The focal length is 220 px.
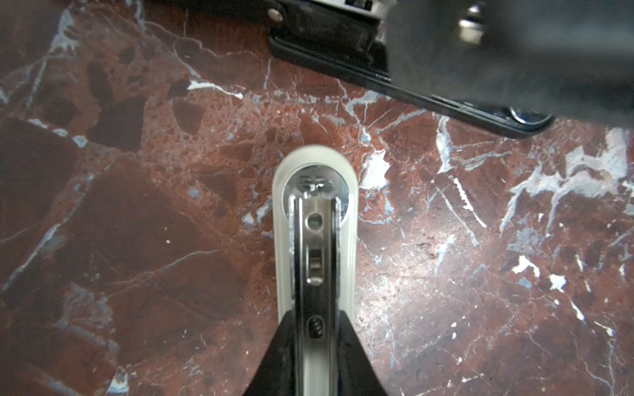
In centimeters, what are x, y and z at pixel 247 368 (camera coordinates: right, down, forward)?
(-3.7, 8.8, 12.2)

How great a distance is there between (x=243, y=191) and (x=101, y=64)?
8.8 centimetres

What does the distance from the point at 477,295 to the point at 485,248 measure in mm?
26

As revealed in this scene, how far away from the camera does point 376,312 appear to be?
12.4 cm

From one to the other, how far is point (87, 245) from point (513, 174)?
230mm

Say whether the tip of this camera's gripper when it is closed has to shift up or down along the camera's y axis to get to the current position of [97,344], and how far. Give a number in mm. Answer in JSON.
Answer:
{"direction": "down", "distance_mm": 22}

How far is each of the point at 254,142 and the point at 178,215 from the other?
0.053 meters

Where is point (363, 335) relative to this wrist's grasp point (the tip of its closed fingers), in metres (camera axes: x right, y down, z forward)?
(0.027, 0.021, 0.031)

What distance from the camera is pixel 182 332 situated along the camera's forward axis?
119 mm

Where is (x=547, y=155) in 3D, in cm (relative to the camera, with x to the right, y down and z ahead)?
(13.0, -2.2, 12.4)

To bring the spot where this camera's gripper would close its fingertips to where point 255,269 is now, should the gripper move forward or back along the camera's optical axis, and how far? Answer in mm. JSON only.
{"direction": "forward", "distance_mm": 25}

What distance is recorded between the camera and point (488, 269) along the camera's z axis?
127mm

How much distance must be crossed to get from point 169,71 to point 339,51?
8.4cm

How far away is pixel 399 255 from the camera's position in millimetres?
123

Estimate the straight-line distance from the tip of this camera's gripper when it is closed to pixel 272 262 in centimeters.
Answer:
3.8

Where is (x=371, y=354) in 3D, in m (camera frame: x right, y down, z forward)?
(0.032, 0.083, 0.126)

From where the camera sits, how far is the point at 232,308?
0.119m

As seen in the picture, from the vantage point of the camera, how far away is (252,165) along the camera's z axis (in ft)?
0.378

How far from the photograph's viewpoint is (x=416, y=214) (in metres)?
0.122

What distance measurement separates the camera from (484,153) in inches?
4.81

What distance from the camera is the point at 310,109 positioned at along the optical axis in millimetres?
115

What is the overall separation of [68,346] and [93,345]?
0.012 meters
